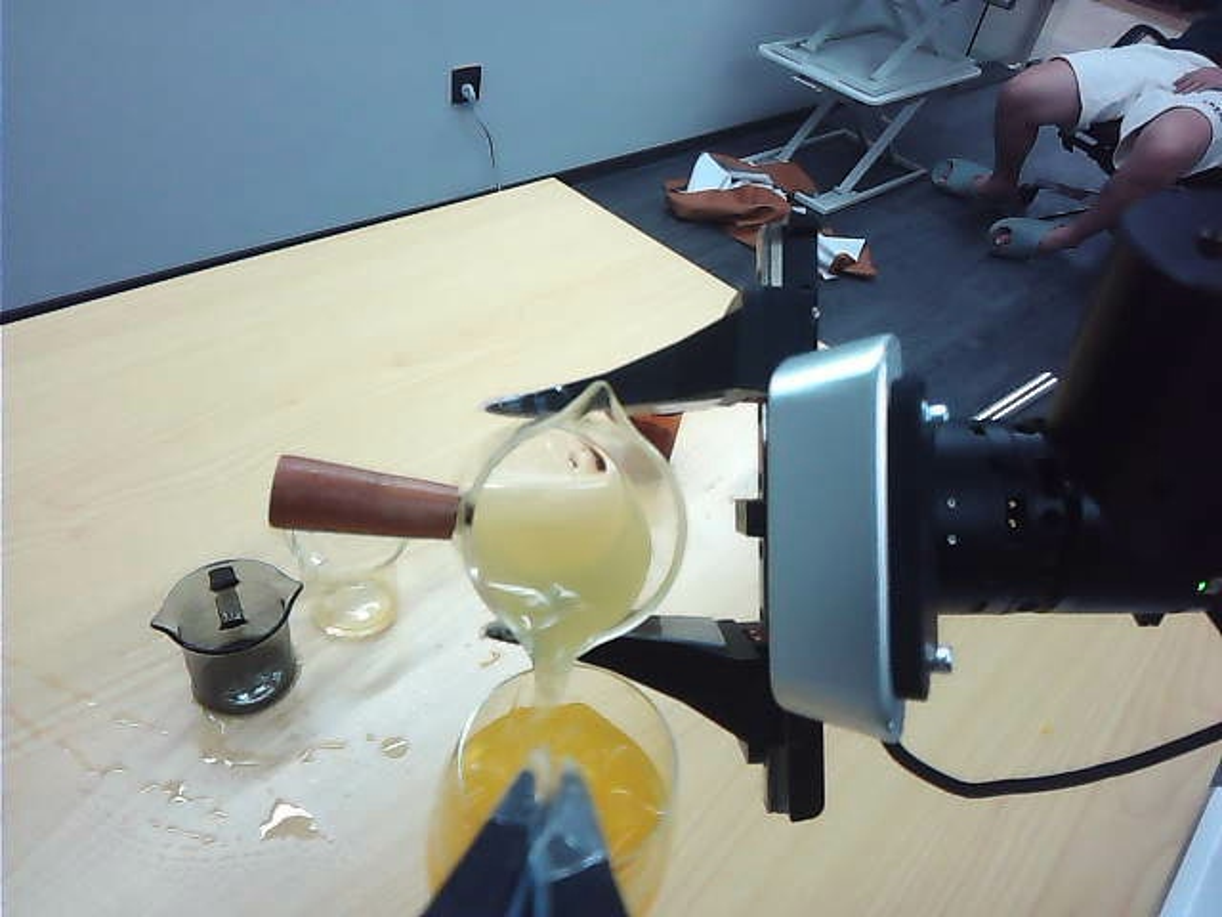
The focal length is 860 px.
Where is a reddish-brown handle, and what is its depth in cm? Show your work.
Pixel: (316, 495)
Opposite edges: (272, 490), (456, 516)
Span in pixels = √((456 - 272)² + (516 - 490)²) = 186 px
Physical span ≈ 4.5 cm
Depth = focal length × physical span / span in pixels = 860 × 4.5 / 186 = 20.8 cm
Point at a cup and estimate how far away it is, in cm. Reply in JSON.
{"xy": [350, 597], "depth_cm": 52.1}
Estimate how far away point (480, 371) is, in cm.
70.8
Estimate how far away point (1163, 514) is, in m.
0.23
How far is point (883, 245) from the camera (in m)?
2.90
